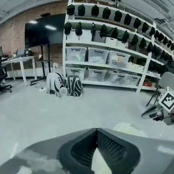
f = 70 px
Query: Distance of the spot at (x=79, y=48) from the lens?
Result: 1.28 meters.
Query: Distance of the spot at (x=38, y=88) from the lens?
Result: 1.50 meters.
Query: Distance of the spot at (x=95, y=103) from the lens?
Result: 1.14 meters.
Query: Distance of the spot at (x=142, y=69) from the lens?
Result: 1.41 meters.
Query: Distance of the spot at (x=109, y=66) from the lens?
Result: 1.37 meters.
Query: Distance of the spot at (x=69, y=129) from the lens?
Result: 0.67 meters.
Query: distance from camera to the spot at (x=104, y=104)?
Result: 1.12 meters.
